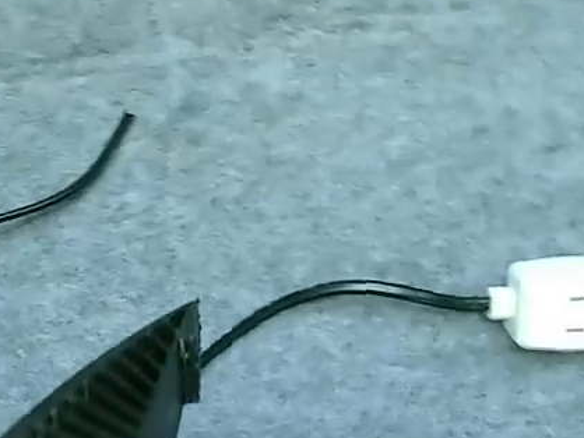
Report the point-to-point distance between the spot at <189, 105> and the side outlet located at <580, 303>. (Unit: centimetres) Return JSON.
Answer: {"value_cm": 15.5}
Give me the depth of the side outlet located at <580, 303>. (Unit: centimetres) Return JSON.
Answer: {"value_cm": 23.2}
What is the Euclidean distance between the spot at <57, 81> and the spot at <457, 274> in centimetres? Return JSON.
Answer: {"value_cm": 16.1}
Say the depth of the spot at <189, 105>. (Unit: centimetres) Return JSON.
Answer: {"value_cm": 22.5}
